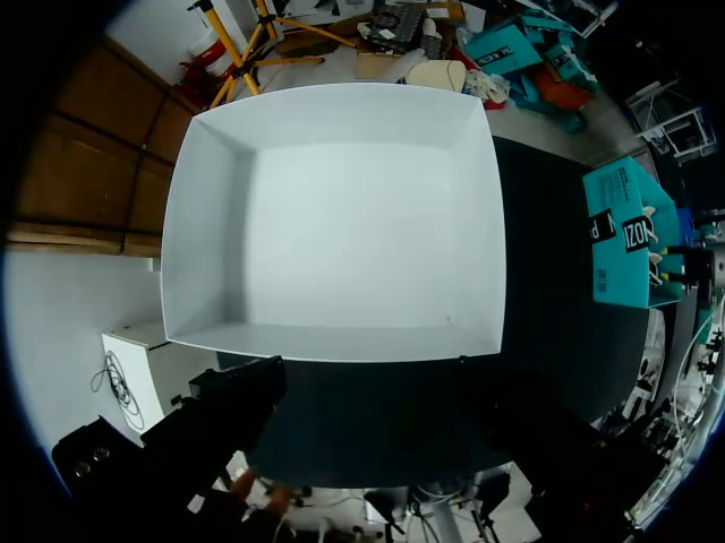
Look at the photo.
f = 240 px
d_depth(the point at (315, 166), the point at (431, 108)) ... 11 cm
the point at (354, 320) z-depth ... 34 cm
the point at (358, 223) depth (from camera) ... 34 cm
the point at (354, 320) / the point at (358, 223) distance ... 14 cm
farther target (the point at (291, 192), the point at (298, 341)) ... The point at (291, 192)
Euclidean the point at (298, 341)–the point at (404, 249) ... 19 cm
the point at (404, 249) z distance from camera ... 34 cm
